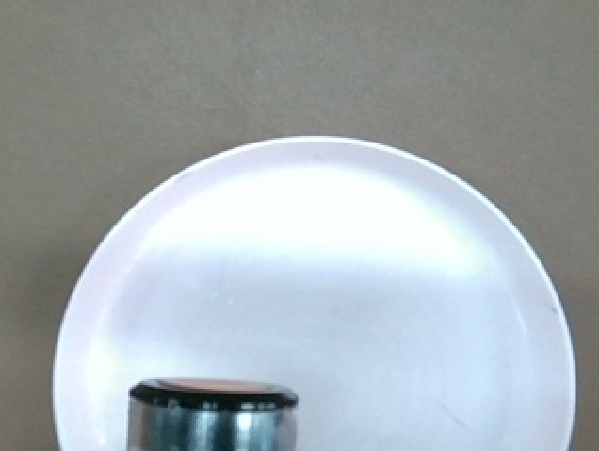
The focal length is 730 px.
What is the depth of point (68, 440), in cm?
26.8
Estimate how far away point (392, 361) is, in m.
0.27
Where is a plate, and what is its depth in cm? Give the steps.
Position in the image: (334, 268)
Edges: (80, 279), (568, 441)
Span in the image = √((568 − 80)² + (441 − 279)²) = 514 px
Actual span ≈ 18.2 cm
Distance from the camera = focal length × actual span ÷ span in the image = 730 × 18.2 ÷ 514 = 25.8 cm
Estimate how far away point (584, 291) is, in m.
0.27
